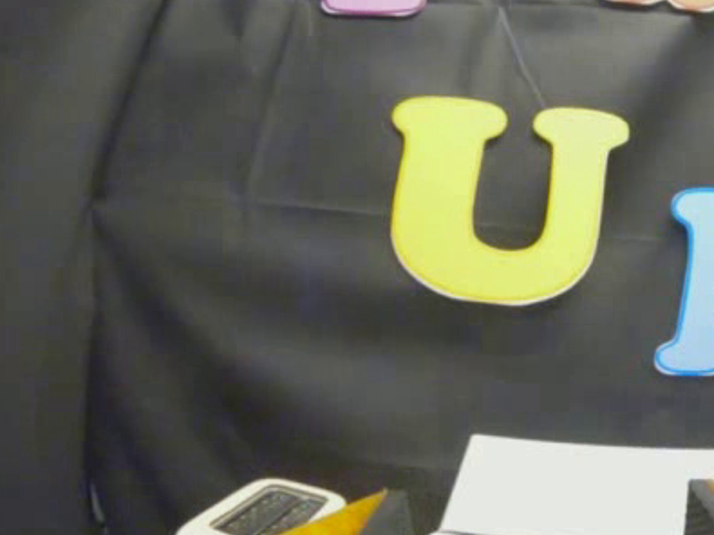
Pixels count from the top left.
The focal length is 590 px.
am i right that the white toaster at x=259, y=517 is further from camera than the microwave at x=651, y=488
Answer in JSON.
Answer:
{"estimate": true}
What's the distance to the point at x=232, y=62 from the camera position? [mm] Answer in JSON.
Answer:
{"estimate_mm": 916}
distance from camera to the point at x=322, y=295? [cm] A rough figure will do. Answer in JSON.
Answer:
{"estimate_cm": 85}
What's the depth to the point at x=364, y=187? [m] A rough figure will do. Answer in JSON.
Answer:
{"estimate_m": 0.85}
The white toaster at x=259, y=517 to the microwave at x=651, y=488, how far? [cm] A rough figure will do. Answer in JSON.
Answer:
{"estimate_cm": 44}
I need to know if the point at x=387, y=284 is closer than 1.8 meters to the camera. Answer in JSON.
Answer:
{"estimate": true}
